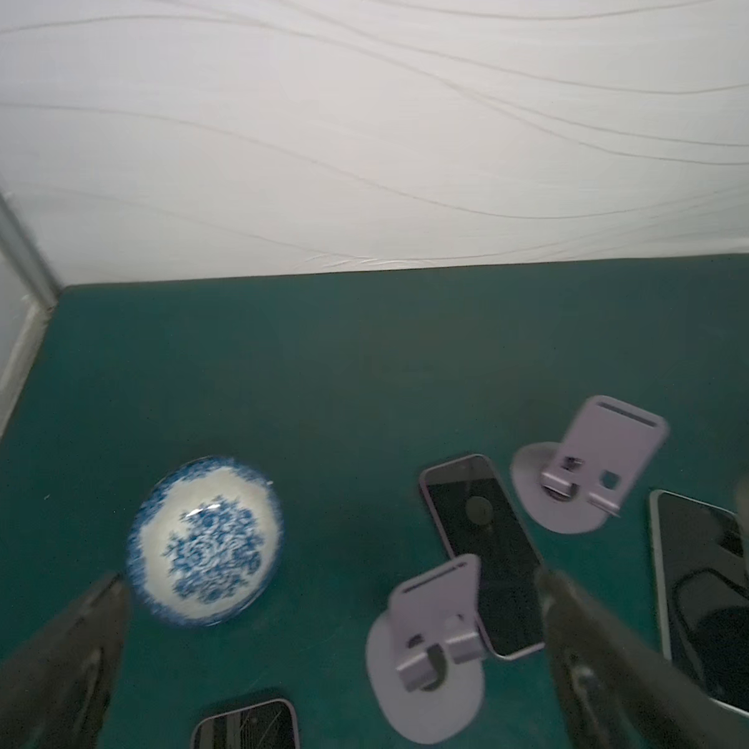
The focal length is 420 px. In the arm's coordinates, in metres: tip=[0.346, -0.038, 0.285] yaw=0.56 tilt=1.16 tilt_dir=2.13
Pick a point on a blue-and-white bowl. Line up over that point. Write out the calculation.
Blue-and-white bowl: at (204, 542)
Spot straight below the gripper: (332, 690)
Offset right in the image ≈ -0.109 m
Offset up in the image ≈ 0.094 m
Image right, in the arm's axes = (cos(yaw), sin(yaw)) = (cos(0.56), sin(0.56)) = (0.847, 0.531)
Image up, in the arm's axes = (-sin(yaw), cos(yaw)) = (-0.531, 0.847)
Move = offset right × image right + offset up × image up = -0.109 × (0.847, 0.531) + 0.094 × (-0.531, 0.847) = (-0.142, 0.022) m
New position = tip + move = (0.346, -0.038) + (-0.142, 0.022) = (0.204, -0.016) m
Distance to move = √((-0.142)² + 0.022²) = 0.144 m
Already lined up (within 0.02 m)? 0.144 ≥ 0.02, so no
